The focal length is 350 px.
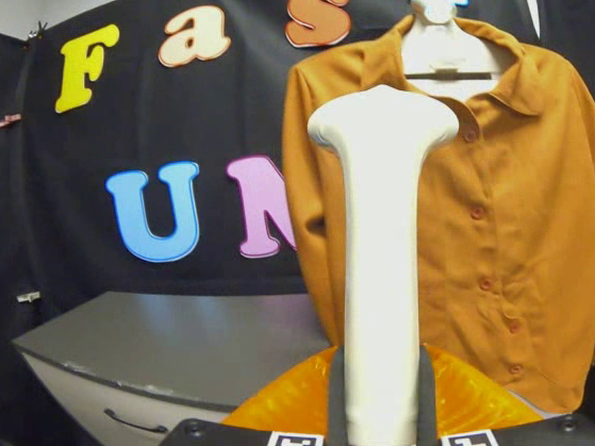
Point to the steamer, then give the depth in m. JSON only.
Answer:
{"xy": [381, 248], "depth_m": 0.136}

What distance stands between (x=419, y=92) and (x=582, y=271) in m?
0.344

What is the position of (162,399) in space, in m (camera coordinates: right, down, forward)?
(-0.165, 0.223, 0.321)

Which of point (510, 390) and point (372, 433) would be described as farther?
point (510, 390)

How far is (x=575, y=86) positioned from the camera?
332mm

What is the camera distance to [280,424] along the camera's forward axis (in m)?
0.087

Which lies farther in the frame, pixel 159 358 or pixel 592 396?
pixel 592 396

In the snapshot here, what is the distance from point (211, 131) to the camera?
3.137ft

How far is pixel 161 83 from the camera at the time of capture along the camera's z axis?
3.087ft

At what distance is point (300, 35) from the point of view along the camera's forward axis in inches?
34.90

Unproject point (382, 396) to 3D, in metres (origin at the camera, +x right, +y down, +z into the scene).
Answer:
(0.026, 0.072, 0.109)

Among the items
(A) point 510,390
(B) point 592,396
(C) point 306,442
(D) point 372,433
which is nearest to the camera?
(C) point 306,442

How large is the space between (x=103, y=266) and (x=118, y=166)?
0.375 m

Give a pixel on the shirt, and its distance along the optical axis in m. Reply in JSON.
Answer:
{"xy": [521, 216], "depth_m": 0.354}

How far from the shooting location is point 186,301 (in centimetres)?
60.7

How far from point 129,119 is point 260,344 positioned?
896 millimetres

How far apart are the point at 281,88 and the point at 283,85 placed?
0.012 metres

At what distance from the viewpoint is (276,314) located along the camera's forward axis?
1.677 feet

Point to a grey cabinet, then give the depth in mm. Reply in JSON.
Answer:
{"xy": [175, 339], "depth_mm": 467}

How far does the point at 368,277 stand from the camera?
134 mm

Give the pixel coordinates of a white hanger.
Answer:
(443,40)
